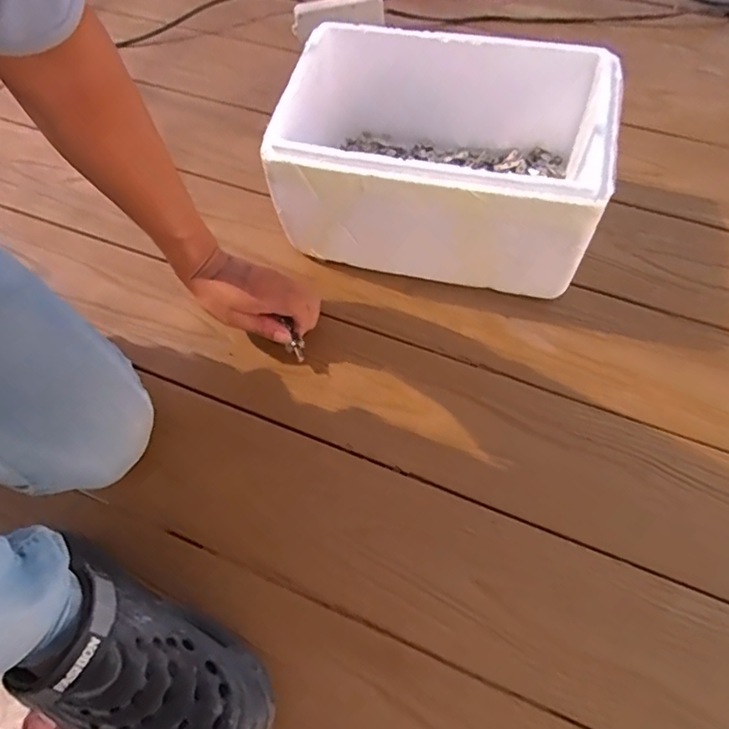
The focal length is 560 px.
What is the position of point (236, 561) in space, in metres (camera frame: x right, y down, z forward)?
(-0.122, 0.189, 0.540)

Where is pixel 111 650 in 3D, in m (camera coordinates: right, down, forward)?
(-0.192, 0.217, 0.428)

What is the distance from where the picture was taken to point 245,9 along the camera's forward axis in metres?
0.920

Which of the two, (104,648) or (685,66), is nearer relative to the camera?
(104,648)

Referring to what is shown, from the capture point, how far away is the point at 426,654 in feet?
1.638

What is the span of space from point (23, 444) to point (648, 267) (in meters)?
0.668

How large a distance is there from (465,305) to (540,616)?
33.4cm

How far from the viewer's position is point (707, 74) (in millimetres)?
786

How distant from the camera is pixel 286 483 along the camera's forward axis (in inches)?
22.63

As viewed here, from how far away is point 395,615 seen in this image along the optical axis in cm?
51.6

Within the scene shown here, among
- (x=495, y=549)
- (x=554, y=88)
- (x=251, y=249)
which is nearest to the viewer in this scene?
(x=495, y=549)

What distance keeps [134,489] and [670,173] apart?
0.739 meters

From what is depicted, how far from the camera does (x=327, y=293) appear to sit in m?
0.677

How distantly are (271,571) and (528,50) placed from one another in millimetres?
599

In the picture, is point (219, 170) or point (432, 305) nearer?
point (432, 305)

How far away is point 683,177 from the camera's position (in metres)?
0.716

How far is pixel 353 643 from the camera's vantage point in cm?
50.8

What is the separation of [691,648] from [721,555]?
8.9 centimetres

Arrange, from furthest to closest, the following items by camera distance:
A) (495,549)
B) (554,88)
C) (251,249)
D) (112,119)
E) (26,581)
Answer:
(251,249) > (554,88) > (495,549) > (112,119) > (26,581)

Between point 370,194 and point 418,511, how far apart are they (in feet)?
1.040

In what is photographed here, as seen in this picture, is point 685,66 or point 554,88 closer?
point 554,88

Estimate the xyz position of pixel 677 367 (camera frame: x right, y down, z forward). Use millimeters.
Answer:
(337, 3, 607)

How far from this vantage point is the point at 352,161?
53.7 cm
